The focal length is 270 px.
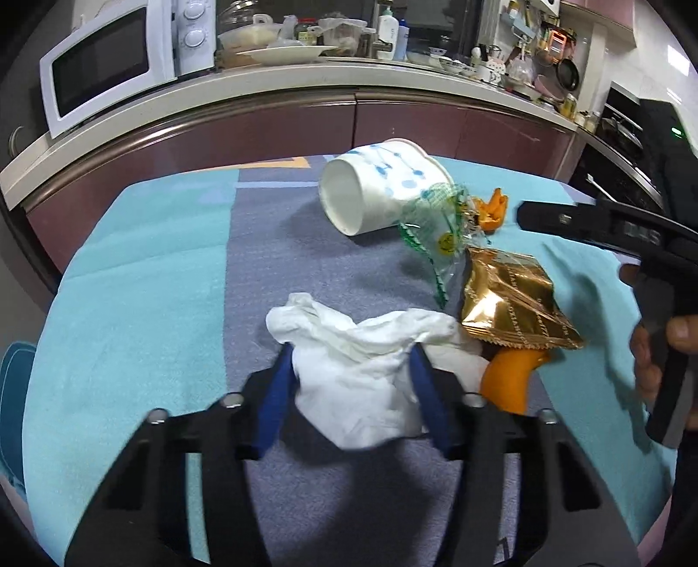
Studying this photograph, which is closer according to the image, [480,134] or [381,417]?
[381,417]

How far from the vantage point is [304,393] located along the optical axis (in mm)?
110

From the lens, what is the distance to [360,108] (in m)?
0.456

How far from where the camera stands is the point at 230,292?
147 millimetres

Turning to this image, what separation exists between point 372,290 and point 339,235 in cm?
5.1

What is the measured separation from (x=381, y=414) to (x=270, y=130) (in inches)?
18.54

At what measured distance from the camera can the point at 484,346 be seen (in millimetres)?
126

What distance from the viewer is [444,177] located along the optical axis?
177 millimetres

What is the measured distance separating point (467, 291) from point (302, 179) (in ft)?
0.572

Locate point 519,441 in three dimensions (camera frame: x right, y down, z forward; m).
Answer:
(0.053, 0.050, 0.060)

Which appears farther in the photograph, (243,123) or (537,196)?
(243,123)

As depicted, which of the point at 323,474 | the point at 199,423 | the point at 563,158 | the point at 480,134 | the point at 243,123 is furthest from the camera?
the point at 563,158

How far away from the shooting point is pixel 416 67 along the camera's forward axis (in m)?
0.852

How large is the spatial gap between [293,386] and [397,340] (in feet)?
0.169

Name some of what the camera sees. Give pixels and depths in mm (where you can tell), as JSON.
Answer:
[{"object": "gold foil wrapper", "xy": [510, 300], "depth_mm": 123}, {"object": "crumpled white tissue", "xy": [358, 362], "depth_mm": 118}, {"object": "blue bin", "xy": [13, 392]}, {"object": "orange peel", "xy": [510, 379], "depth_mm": 103}, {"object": "white paper cup", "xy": [374, 187], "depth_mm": 152}, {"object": "green-and-clear wrapper", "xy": [436, 227]}]

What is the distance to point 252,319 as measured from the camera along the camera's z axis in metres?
0.137

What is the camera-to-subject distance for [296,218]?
19.3cm

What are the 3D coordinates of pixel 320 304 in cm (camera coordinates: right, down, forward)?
(-1.6, 1.2, 13.7)
